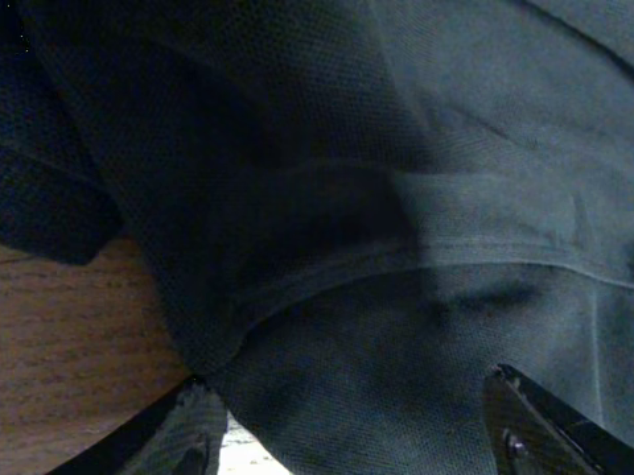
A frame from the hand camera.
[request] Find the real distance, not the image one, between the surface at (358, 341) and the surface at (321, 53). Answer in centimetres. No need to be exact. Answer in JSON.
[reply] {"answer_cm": 7}
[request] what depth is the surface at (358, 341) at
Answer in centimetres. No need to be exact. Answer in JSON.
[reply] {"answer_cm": 11}
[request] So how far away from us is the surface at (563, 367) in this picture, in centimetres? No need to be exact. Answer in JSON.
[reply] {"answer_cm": 14}
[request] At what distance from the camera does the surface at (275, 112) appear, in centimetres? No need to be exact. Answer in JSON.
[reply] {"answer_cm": 9}
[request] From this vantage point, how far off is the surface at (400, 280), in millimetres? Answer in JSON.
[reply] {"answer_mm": 113}
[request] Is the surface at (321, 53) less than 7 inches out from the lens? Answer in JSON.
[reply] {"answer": true}
